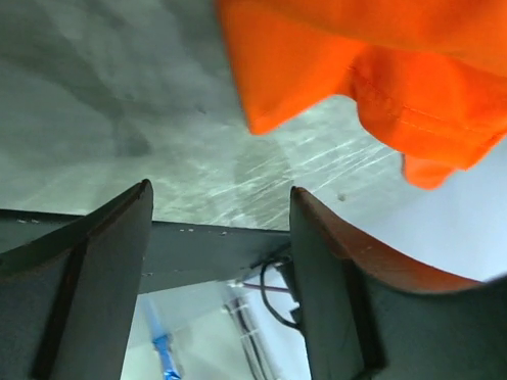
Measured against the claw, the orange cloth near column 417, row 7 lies right.
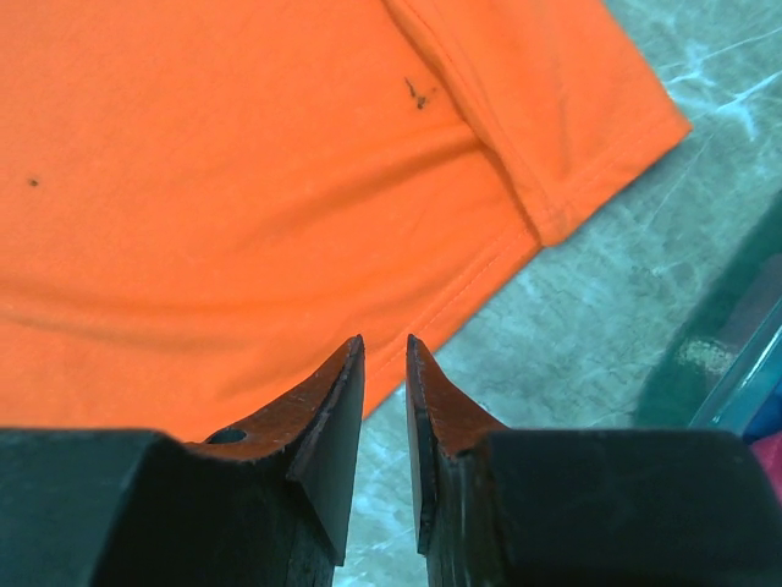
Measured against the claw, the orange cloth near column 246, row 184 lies left.
